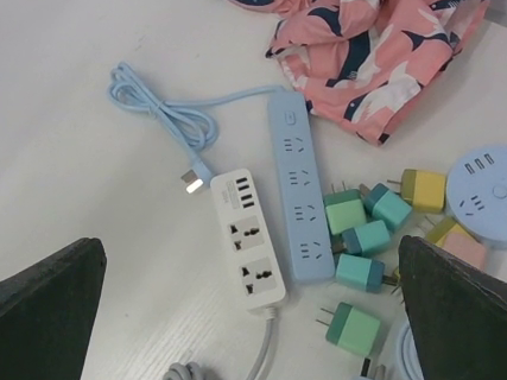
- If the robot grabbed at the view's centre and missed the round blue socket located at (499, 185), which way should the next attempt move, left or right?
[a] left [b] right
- [b]
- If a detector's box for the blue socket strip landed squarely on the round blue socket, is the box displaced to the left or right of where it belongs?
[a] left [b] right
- [b]
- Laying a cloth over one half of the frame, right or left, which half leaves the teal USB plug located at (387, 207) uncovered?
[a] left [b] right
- [a]
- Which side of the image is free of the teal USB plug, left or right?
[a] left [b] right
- [a]
